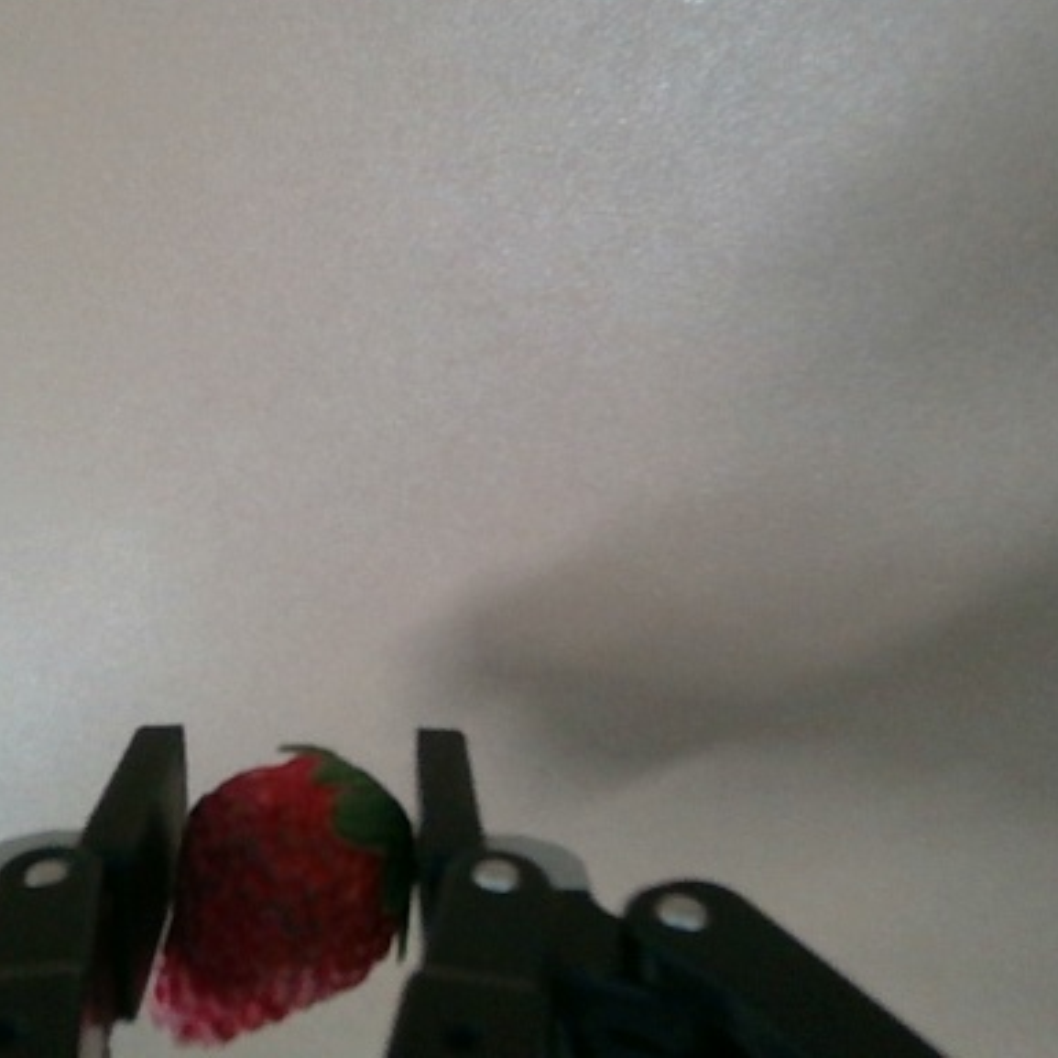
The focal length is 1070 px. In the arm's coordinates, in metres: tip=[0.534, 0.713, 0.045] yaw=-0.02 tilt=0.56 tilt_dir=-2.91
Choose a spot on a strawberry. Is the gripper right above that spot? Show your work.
Strawberry: at (295, 867)
Where the gripper would land: (427, 676)
Offset right in the image ≈ 0.016 m (as if seen from straight overhead; perspective puts the point's pixel left of the landing spot)
Offset up in the image ≈ 0.008 m (as if seen from straight overhead; perspective puts the point's pixel below the landing spot)
Image right, in the arm's axes = (cos(yaw), sin(yaw)) = (cos(-0.02), sin(-0.02)) = (1.000, -0.020)
Image up, in the arm's axes = (-sin(yaw), cos(yaw)) = (0.020, 1.000)
Move = offset right × image right + offset up × image up = 0.016 × (1.000, -0.020) + 0.008 × (0.020, 1.000) = (0.016, 0.008) m
Goal = tip + move = (0.534, 0.713) + (0.016, 0.008) = (0.550, 0.721) m
Distance to move = √(0.016² + 0.008²) = 0.018 m
Lined up (within 0.02 m)? 0.018 < 0.02, so yes
